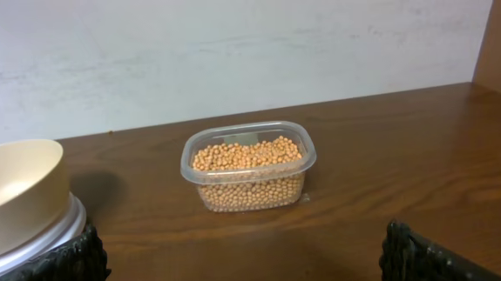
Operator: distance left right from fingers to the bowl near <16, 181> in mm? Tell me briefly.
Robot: 298 mm to the left, roughly.
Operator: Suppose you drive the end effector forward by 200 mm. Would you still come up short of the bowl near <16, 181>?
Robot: yes
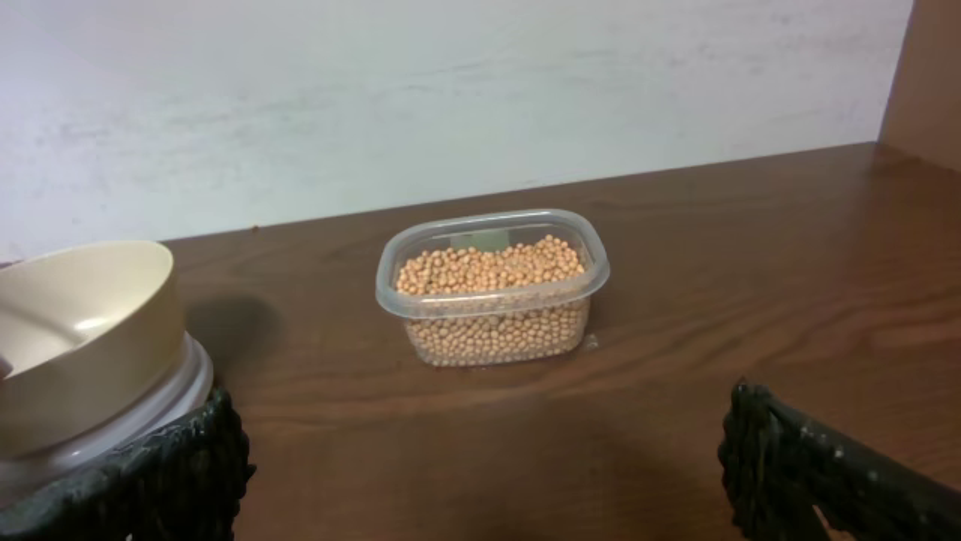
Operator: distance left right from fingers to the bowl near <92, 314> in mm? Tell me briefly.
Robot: 299 mm to the left, roughly.
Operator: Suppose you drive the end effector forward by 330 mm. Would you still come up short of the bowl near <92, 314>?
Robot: no
